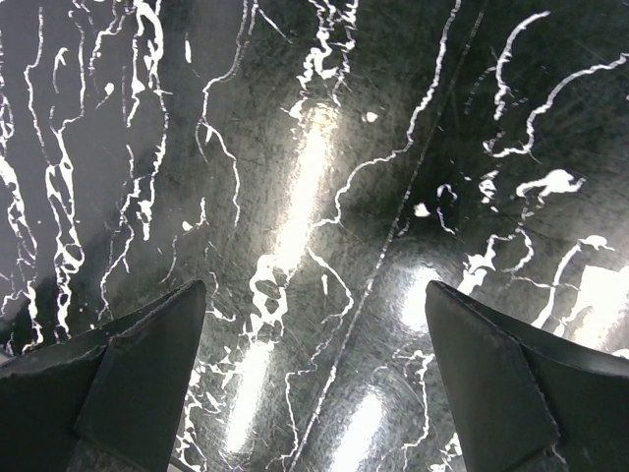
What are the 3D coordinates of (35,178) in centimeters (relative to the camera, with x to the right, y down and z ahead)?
(-19.6, -4.3, 26.3)

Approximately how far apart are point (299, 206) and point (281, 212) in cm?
1.1

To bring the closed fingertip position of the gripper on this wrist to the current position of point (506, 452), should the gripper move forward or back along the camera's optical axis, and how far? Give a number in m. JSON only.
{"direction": "back", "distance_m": 0.063}

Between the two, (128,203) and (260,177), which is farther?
(128,203)

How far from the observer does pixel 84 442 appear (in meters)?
0.072

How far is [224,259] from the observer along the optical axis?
8.93 inches

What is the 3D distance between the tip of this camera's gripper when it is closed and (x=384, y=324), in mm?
70

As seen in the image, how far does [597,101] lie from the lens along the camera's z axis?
14.5 cm

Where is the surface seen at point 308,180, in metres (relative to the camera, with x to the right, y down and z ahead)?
(-0.005, -0.030, 0.195)

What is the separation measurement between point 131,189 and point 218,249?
0.225 ft

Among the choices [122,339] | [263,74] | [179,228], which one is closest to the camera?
[122,339]

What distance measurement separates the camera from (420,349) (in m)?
0.200

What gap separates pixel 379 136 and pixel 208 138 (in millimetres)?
93

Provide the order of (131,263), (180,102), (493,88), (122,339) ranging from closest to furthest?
(122,339) → (493,88) → (180,102) → (131,263)

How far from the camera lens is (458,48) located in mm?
155

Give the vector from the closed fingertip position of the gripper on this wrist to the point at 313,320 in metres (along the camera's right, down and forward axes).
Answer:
(-0.001, 0.026, 0.069)

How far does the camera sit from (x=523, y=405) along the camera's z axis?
0.079 m

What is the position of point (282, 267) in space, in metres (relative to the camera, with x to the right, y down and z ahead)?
(-0.020, 0.015, 0.215)

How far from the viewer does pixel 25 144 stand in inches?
10.14

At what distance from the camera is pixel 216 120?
202 mm

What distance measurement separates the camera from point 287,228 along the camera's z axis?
0.206 m

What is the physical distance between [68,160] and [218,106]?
0.122 meters

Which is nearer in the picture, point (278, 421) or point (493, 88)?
point (493, 88)

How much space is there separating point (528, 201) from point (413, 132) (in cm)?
5.7

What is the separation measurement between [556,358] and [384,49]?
0.140 metres

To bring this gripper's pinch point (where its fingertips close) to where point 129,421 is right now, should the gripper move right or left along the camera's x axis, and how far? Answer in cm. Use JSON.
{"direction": "left", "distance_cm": 4.3}

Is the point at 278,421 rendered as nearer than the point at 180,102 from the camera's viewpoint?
No
